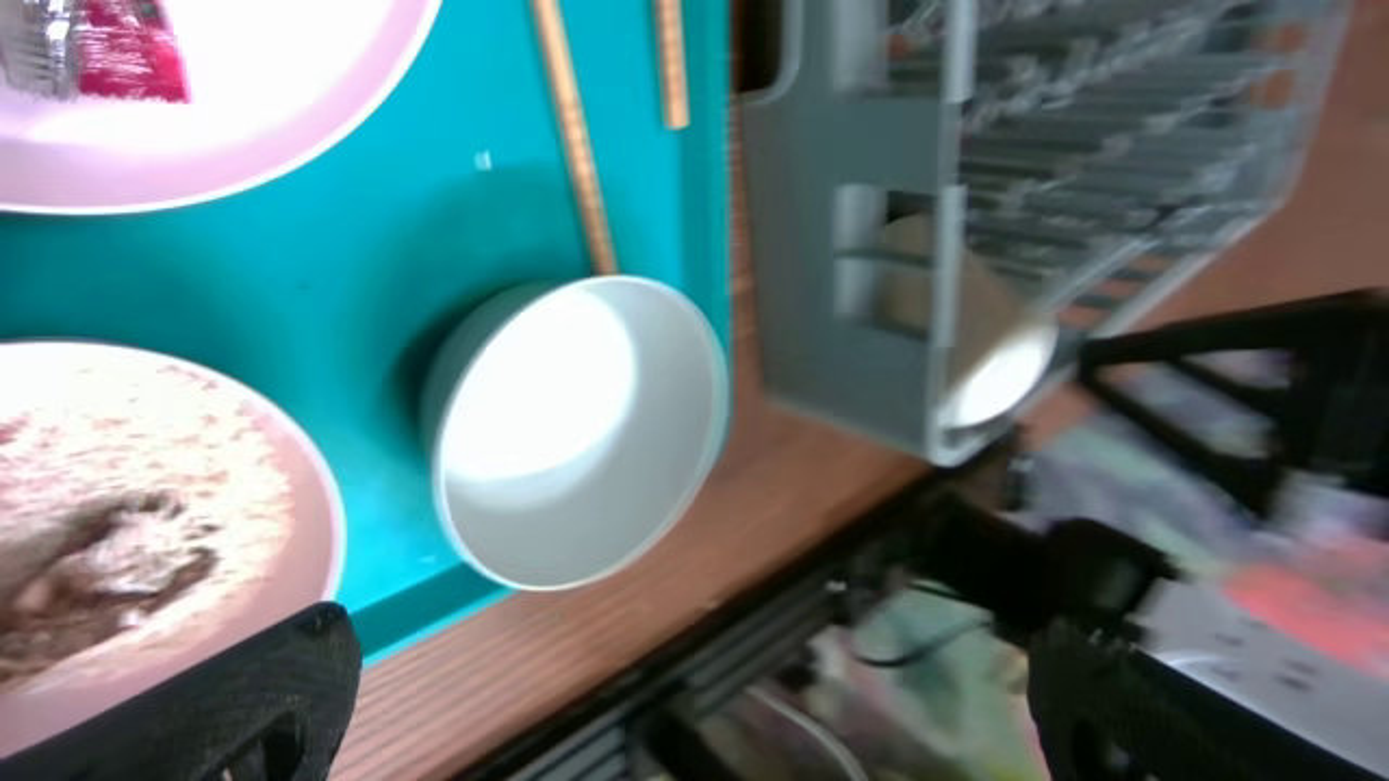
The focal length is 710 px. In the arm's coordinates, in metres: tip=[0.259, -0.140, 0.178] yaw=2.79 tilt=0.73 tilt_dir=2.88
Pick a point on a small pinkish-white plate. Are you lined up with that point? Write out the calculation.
Small pinkish-white plate: at (40, 708)
Where the gripper would land if lowered straight down: (309, 328)
Gap right in the picture ≈ -0.086 m
Gap up in the picture ≈ -0.081 m
Picture right, in the arm's axes = (cos(yaw), sin(yaw)) = (cos(2.79), sin(2.79)) = (-0.939, 0.344)
Picture up, in the arm's axes = (-sin(yaw), cos(yaw)) = (-0.344, -0.939)
Move = gap right × picture right + gap up × picture up = -0.086 × (-0.939, 0.344) + (-0.081) × (-0.344, -0.939) = (0.109, 0.046) m
Goal = tip + move = (0.259, -0.140) + (0.109, 0.046) = (0.368, -0.094) m
Length of the move = √(0.109² + 0.046²) = 0.118 m
Lined up (within 0.02 m)? 0.118 ≥ 0.02, so no
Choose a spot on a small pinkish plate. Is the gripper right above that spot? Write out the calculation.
Small pinkish plate: at (296, 63)
Where the gripper would land if lowered straight down: (309, 328)
Gap right in the picture ≈ 0.008 m
Gap up in the picture ≈ 0.076 m
Picture right, in the arm's axes = (cos(yaw), sin(yaw)) = (cos(2.79), sin(2.79)) = (-0.939, 0.344)
Picture up, in the arm's axes = (-sin(yaw), cos(yaw)) = (-0.344, -0.939)
Move = gap right × picture right + gap up × picture up = 0.008 × (-0.939, 0.344) + 0.076 × (-0.344, -0.939) = (-0.034, -0.069) m
Goal = tip + move = (0.259, -0.140) + (-0.034, -0.069) = (0.225, -0.209) m
Length of the move = √((-0.034)² + (-0.069)²) = 0.077 m
Lined up (within 0.02 m)? 0.077 ≥ 0.02, so no
